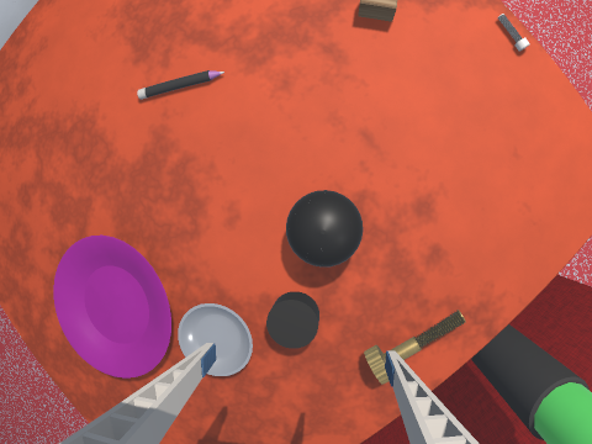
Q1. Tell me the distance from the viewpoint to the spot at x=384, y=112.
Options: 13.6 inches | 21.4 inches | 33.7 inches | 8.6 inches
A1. 13.6 inches

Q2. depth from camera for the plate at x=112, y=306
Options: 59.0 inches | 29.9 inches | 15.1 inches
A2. 15.1 inches

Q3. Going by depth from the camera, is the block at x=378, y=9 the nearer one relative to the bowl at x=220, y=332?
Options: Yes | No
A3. Yes

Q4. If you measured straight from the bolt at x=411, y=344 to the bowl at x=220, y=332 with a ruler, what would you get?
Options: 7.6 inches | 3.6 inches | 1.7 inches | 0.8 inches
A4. 7.6 inches

